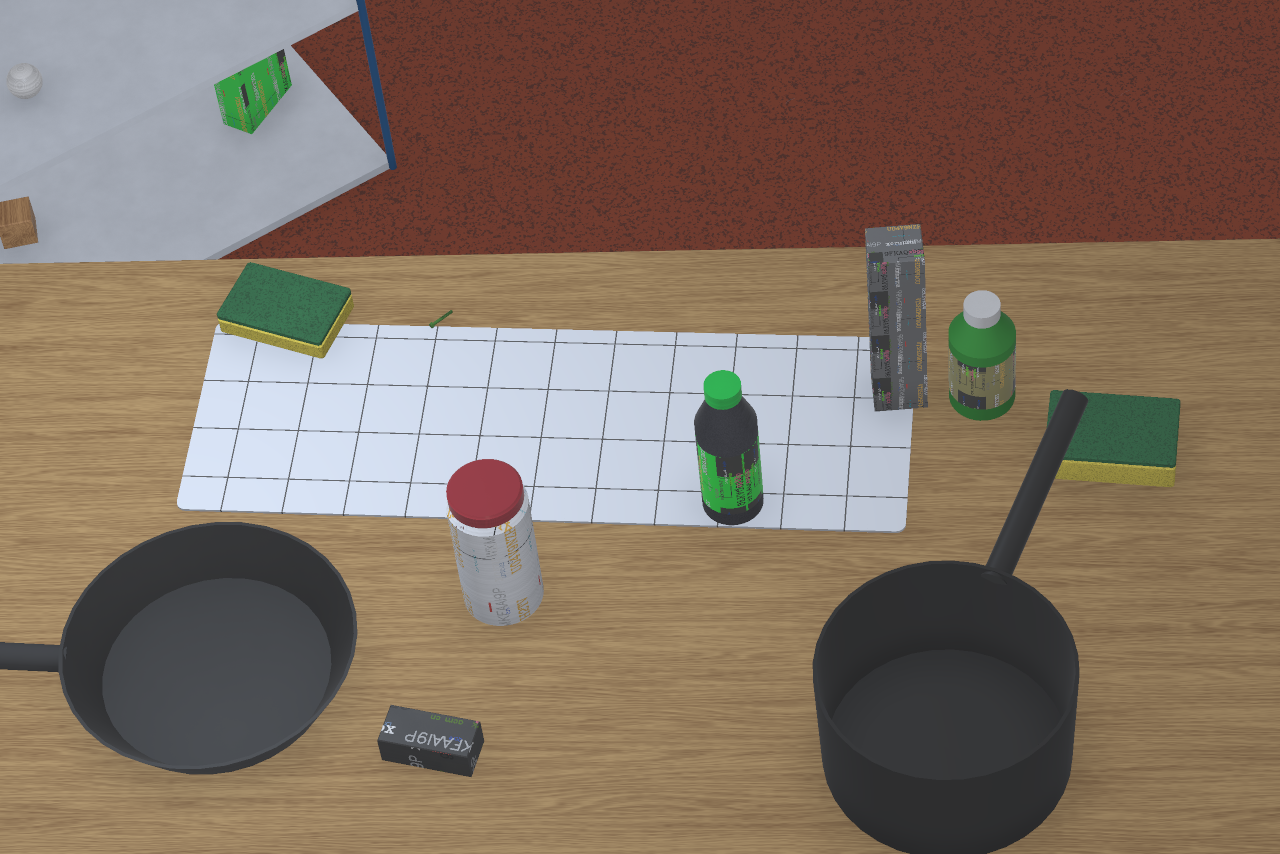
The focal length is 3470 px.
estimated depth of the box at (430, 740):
2.70 m.
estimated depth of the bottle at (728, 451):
2.77 m.
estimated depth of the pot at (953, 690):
2.72 m.
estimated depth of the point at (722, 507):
2.83 m.
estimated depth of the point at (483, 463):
2.72 m.
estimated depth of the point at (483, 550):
2.72 m.
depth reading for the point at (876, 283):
2.78 m.
